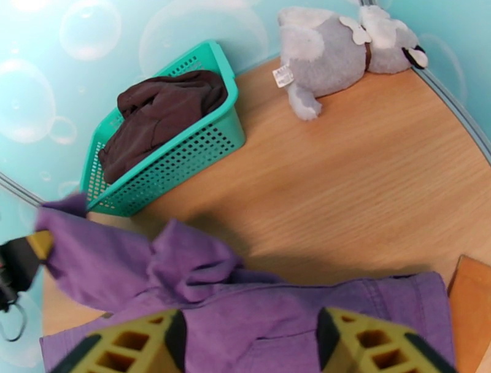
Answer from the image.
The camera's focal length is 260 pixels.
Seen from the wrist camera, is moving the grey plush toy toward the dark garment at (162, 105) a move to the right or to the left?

Left.

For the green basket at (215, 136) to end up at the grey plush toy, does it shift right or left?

Right.

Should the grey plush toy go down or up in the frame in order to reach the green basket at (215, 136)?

Down.

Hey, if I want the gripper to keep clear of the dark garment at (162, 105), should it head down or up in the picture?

Down.

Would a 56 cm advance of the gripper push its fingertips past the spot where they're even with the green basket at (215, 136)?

Yes.

